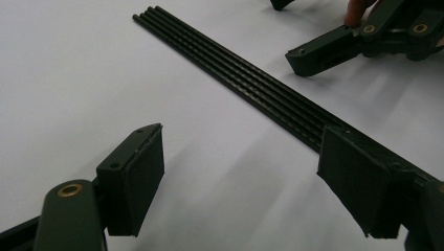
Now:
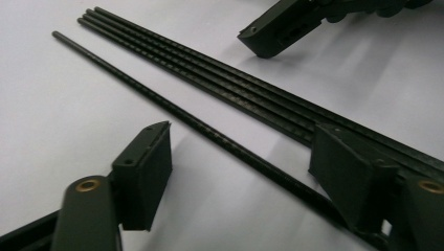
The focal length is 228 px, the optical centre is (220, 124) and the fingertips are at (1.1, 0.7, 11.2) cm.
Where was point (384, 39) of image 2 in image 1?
[399, 77]
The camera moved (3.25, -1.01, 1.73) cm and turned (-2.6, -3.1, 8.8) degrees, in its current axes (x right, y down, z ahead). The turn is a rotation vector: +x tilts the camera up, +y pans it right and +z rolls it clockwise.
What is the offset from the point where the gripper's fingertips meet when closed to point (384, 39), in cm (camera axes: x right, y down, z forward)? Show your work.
Match in image 1: (399, 77)
Lens distortion: small
With the camera's turn undone = (399, 77) rotated by (2.6, 3.1, -8.8) degrees = (412, 34)
Parallax in x = 412 − 384 = 28 px
Pixels from centre = 412 − 220 = 192 px
Depth = (focal length × move right − pixels from centre × move ahead) ÷ parallax = (228 × 3.25 − 192 × 1.73) ÷ 28 = (741 − 332.16) ÷ 28 = 408.84 ÷ 28 = 14.6 cm
Right of the camera ≈ 10.7 cm
Down from the camera ≈ -5.6 cm
Offset = (right, down, depth) − fingertips = (10.7, -5.6, 14.6) − (1.1, 0.7, 11.2) = (9.6, -6.3, 3.4) cm
Between the fingers? no
